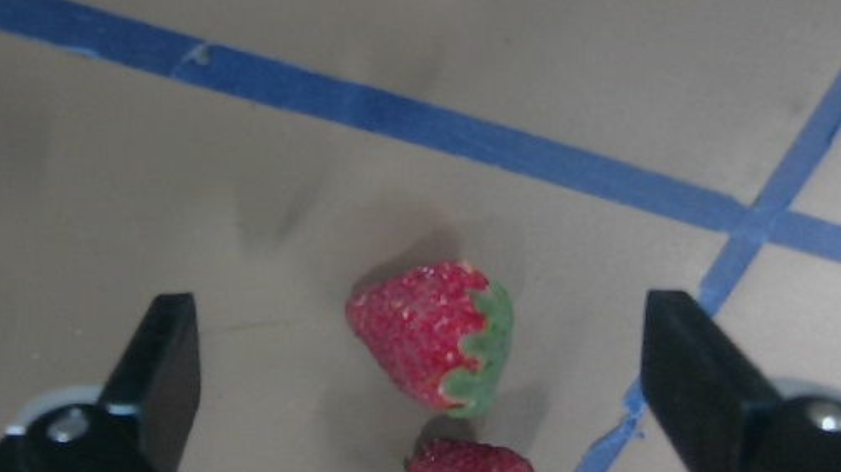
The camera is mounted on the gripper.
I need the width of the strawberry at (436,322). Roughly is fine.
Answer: around 3 centimeters
